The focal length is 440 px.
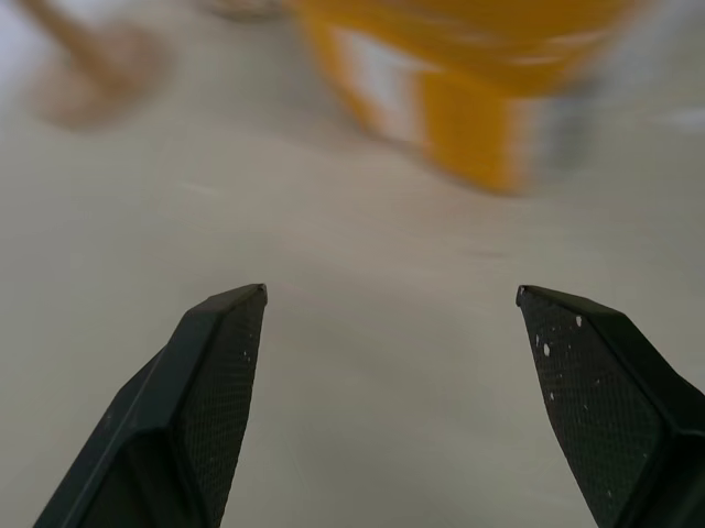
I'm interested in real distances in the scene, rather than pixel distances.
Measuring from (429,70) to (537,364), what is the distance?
0.14m

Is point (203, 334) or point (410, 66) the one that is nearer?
point (203, 334)

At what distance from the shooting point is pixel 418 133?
0.24 meters

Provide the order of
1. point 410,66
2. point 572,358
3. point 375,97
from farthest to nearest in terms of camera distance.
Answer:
point 375,97
point 410,66
point 572,358

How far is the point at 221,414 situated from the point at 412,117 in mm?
192

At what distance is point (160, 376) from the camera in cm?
6.3

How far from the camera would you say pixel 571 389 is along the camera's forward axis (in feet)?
0.26

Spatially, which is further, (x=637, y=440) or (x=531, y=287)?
(x=531, y=287)

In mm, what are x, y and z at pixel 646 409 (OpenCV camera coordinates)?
(41, 20, 61)

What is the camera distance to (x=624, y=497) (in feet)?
0.21

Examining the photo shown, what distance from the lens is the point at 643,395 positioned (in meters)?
0.06

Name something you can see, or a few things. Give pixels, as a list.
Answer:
- box (474, 111)

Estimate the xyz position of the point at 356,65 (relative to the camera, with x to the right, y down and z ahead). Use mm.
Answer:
(2, -102, 221)

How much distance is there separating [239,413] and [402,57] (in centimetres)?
16.4

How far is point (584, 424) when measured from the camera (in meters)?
0.07

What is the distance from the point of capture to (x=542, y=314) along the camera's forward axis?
3.63 inches

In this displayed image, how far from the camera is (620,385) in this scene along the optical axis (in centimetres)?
6.6
